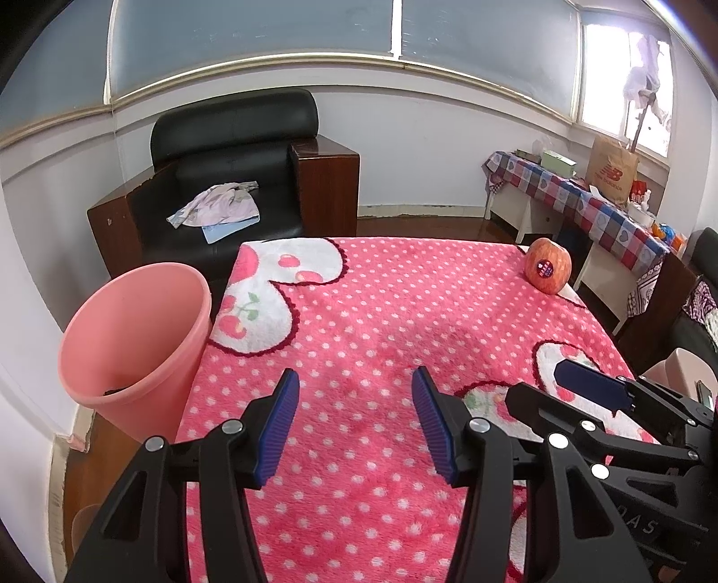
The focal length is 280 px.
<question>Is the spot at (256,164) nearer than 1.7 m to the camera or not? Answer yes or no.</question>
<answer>Yes</answer>
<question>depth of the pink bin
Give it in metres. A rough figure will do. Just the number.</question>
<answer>0.31</answer>
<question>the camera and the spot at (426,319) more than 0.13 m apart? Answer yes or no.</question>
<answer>Yes</answer>
